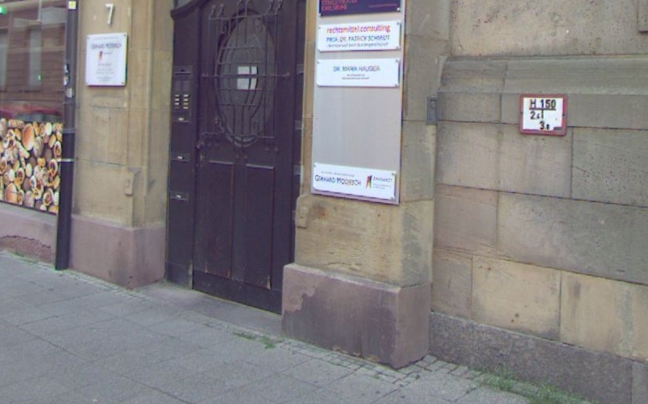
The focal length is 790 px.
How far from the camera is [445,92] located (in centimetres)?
452

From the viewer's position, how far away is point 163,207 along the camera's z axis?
244 inches

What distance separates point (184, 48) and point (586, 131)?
3198 millimetres

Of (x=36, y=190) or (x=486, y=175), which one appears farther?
(x=36, y=190)

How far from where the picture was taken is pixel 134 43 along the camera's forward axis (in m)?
5.96

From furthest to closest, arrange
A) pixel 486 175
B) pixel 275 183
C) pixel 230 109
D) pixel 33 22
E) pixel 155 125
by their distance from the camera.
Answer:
1. pixel 33 22
2. pixel 230 109
3. pixel 155 125
4. pixel 275 183
5. pixel 486 175

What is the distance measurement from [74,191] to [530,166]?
3893 mm

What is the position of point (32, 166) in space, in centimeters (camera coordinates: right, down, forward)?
(-275, -30, 732)

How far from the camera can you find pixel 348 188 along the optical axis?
181 inches

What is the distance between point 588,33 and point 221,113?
11.6 feet

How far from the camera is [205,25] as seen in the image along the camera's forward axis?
5776 millimetres

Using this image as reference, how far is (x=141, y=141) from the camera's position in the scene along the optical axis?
6.07 metres

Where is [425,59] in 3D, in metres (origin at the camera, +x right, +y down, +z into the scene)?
(0.58, -0.78, 4.53)

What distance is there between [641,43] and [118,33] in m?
3.80

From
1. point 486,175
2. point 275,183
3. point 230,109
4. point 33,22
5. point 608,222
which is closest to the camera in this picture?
point 608,222

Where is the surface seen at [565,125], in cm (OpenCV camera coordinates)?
(120, -37, 409)

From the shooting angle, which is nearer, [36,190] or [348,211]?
[348,211]

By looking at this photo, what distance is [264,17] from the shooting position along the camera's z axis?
539 cm

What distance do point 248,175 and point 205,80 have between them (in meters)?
0.82

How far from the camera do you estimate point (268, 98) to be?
5.28m

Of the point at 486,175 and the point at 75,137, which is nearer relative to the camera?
the point at 486,175

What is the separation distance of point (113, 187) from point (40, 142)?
1288mm

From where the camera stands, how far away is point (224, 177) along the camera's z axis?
222 inches
